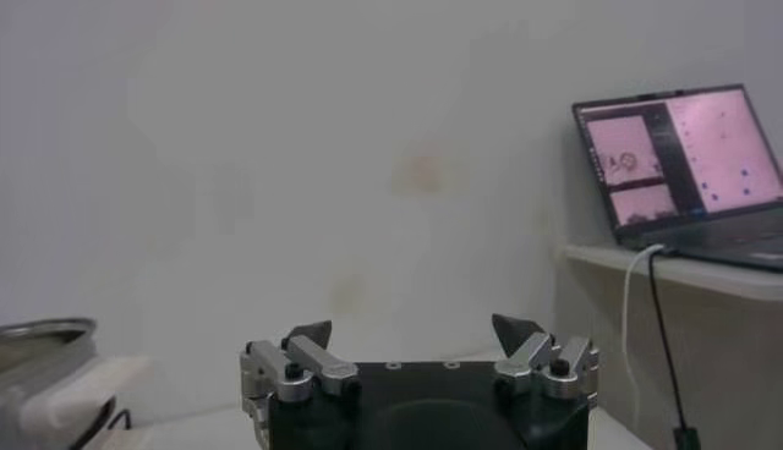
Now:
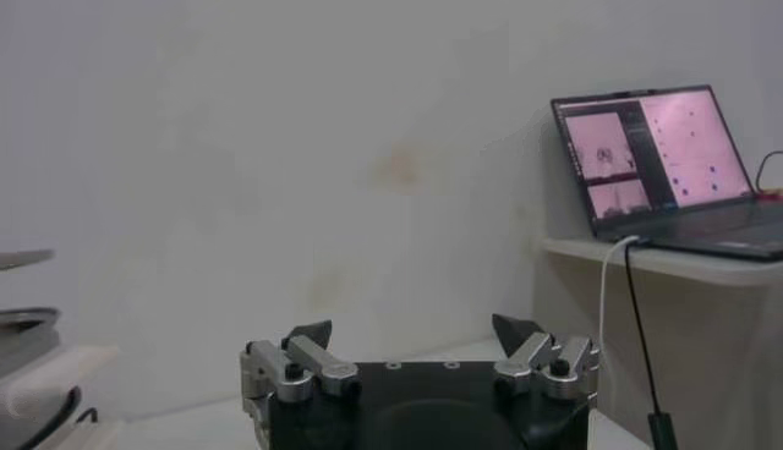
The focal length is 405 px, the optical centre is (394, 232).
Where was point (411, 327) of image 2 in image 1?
[431, 333]
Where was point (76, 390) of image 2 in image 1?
[111, 400]
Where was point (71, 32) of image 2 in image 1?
[105, 51]
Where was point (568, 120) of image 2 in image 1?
[590, 124]
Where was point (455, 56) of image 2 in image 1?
[475, 63]
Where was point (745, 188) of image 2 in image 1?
[780, 193]
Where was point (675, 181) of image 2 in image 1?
[704, 186]
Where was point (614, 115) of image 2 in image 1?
[639, 118]
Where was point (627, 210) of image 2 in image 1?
[652, 216]
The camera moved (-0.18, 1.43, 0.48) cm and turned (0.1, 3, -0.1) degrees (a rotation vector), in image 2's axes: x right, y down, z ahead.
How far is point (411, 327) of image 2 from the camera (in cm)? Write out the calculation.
Match in image 1: (431, 333)
Lens distortion: small
Corrected for the turn = (431, 333) rotated by (-0.1, -3, 0.1) degrees = (410, 333)
Disparity in y = 333 - 327 = 6 px, too small to triangulate
Estimated depth: about 69.7 cm
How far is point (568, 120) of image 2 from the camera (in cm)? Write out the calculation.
Match in image 1: (590, 124)
Lens distortion: small
Corrected for the turn = (590, 124) rotated by (-0.1, -3, 0.1) degrees = (565, 128)
Disparity in y = 128 - 120 = 8 px, too small to triangulate
Estimated depth: about 72.5 cm
